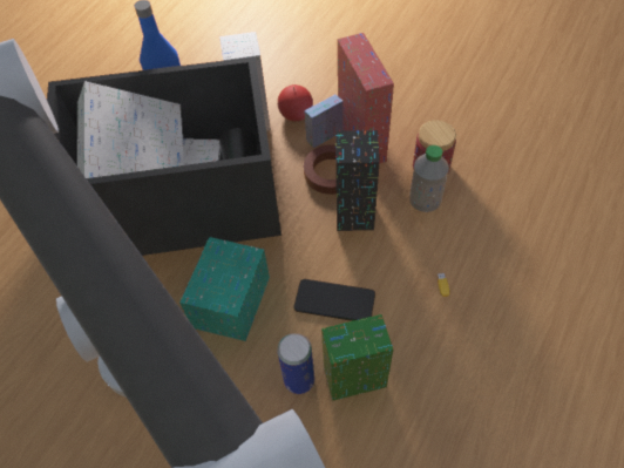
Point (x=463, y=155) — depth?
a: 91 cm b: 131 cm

b: 131 cm

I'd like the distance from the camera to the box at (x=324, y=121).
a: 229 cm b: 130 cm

b: 130 cm

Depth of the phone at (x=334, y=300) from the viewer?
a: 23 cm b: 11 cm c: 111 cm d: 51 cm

c: 111 cm

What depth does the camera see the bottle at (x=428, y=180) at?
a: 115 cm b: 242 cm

a: 115 cm

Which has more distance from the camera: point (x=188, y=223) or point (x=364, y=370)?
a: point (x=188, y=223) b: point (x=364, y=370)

a: point (x=188, y=223)

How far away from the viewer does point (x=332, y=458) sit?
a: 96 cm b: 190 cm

a: 96 cm

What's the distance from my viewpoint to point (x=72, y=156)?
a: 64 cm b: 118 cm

b: 118 cm

